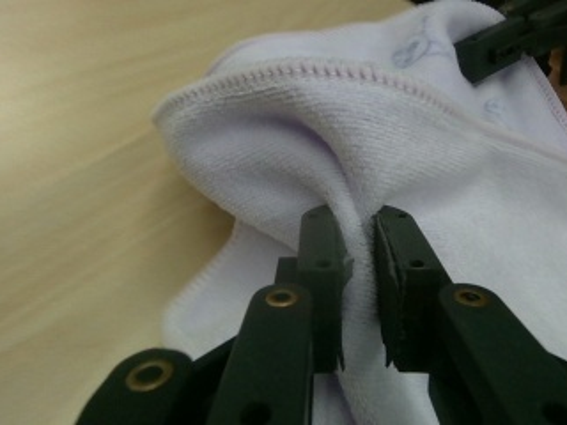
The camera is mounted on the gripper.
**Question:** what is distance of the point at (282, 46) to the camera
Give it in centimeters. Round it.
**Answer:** Its depth is about 16 centimeters.

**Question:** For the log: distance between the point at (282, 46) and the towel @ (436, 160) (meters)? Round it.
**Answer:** They're about 0.09 meters apart.

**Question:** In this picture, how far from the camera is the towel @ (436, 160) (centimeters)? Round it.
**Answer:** Estimated at 12 centimeters.

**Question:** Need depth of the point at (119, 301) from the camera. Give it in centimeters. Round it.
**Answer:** 15 centimeters, roughly.

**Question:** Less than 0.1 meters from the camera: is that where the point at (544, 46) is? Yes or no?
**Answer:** No.

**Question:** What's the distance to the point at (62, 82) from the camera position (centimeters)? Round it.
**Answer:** Maybe 22 centimeters.

